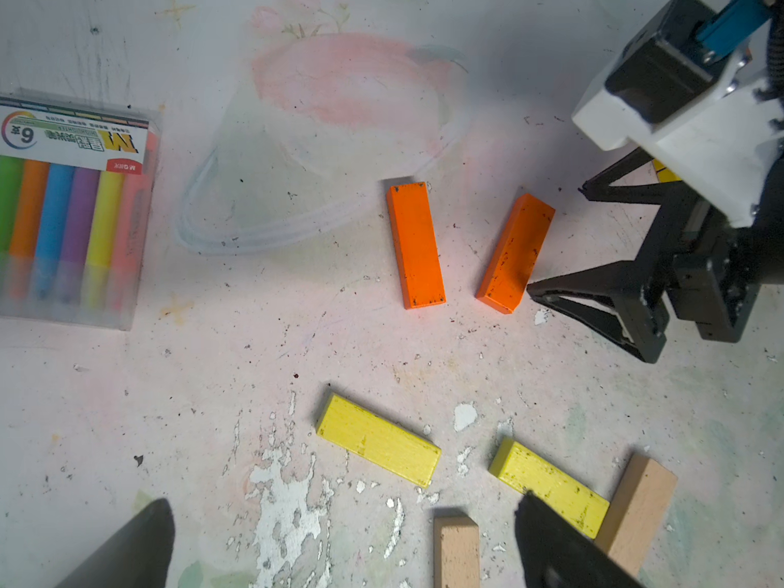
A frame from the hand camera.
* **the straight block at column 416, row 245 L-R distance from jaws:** 5.4 cm right
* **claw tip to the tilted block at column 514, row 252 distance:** 23.7 cm
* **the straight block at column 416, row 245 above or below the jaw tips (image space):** above
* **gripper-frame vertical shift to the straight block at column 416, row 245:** 0.6 cm up
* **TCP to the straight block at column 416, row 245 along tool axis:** 18.9 cm
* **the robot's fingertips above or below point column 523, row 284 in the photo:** below
